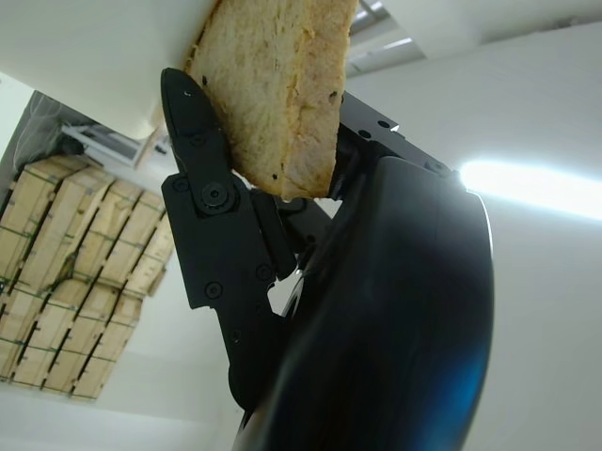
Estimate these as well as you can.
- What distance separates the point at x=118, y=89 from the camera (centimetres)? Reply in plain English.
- Along the camera's viewing axis, the point at x=118, y=89 is 12 cm out.
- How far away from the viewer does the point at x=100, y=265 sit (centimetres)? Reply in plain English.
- From the lens, the point at x=100, y=265 is about 291 cm away.
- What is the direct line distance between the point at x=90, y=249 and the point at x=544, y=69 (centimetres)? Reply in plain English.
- The point at x=90, y=249 and the point at x=544, y=69 sit about 418 cm from each other.
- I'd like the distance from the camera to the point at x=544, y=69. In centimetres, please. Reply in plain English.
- The z-distance from the camera to the point at x=544, y=69 is 202 cm.
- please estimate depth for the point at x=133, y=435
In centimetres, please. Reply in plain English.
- From the viewpoint of this photo, the point at x=133, y=435 is 311 cm away.
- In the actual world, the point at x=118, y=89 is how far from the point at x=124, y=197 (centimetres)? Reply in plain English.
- The point at x=118, y=89 and the point at x=124, y=197 are 315 cm apart.
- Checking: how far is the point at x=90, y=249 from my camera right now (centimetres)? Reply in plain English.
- Measured from the camera, the point at x=90, y=249 is 282 cm away.
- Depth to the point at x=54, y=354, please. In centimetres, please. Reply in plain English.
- The photo places the point at x=54, y=354 at a depth of 278 cm.
